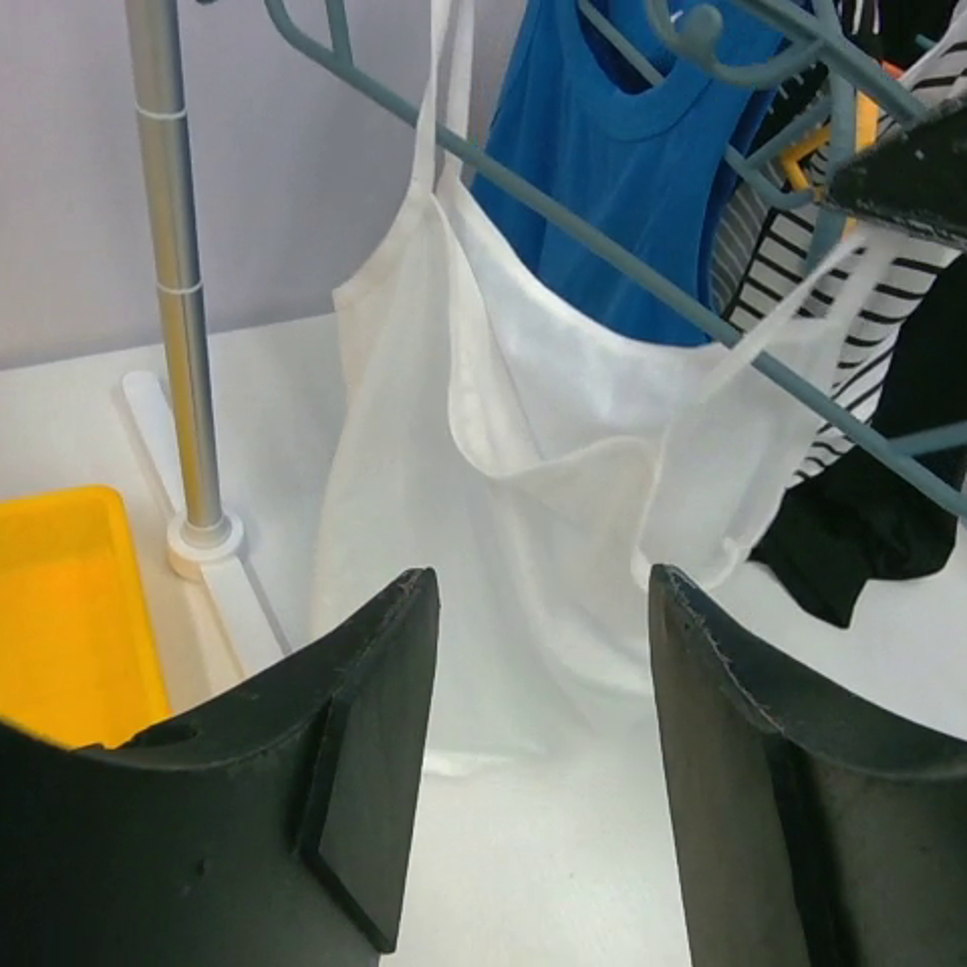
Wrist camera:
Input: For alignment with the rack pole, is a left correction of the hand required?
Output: yes
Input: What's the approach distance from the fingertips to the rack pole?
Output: 0.264 m
